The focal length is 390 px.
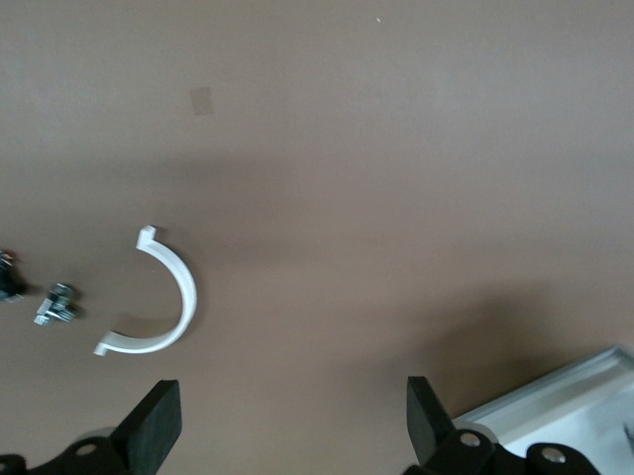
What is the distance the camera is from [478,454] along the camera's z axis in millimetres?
98

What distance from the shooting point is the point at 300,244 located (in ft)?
1.608

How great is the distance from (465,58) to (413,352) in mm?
381

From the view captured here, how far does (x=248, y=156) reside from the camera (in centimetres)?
45.6

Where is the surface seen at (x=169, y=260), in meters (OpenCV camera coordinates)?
(-0.189, 0.024, 0.483)

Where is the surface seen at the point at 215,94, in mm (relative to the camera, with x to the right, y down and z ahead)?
(-119, -167, 434)

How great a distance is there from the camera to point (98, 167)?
45.6cm

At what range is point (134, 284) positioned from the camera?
1.649 ft

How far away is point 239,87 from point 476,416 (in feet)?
1.819

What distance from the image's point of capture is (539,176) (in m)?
0.469

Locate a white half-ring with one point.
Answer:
[189,295]

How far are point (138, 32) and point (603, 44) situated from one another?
20.24 inches

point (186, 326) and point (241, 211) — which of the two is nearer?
point (241, 211)

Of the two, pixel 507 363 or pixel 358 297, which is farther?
pixel 507 363

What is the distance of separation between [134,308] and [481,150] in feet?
1.606

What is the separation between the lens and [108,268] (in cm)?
49.5

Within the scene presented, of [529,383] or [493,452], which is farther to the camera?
[529,383]

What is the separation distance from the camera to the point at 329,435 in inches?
23.01
